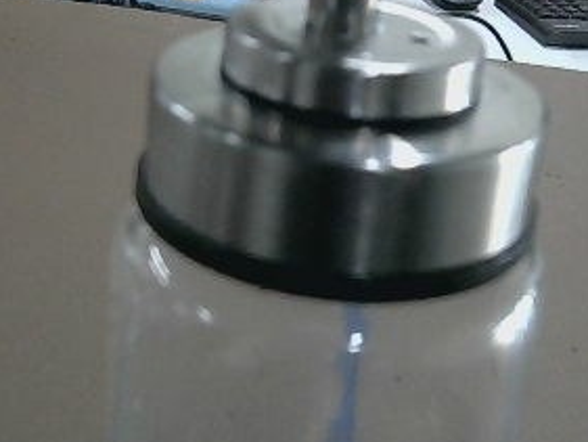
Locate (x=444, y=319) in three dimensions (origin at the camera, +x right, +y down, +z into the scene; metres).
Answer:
(0.017, 0.011, 0.111)

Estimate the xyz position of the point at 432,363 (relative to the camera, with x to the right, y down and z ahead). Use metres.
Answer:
(0.016, 0.016, 0.112)

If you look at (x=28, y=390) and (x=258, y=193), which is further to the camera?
(x=28, y=390)

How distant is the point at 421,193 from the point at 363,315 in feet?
0.049

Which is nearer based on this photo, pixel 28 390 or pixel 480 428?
pixel 480 428

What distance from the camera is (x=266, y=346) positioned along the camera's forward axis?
0.364ft

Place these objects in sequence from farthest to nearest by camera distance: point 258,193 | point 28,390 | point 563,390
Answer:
point 563,390 > point 28,390 > point 258,193

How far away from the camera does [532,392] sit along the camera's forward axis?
33.3 centimetres

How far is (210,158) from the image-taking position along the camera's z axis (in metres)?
0.108

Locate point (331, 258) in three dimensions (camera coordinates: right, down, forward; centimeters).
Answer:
(0.4, 0.4, 10.6)

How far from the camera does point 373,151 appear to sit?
10.6cm

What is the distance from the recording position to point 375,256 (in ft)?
0.348

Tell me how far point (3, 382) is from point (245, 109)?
0.749ft

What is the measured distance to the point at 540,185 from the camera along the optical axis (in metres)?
0.469

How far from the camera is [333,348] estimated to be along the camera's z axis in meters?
0.110

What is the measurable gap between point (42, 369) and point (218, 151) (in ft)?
0.756

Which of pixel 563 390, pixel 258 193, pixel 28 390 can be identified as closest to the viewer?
pixel 258 193

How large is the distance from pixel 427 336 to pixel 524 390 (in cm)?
23.6

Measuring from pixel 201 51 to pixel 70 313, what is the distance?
9.37 inches

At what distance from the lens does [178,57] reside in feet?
0.400

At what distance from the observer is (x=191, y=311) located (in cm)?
11.4

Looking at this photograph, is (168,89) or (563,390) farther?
(563,390)
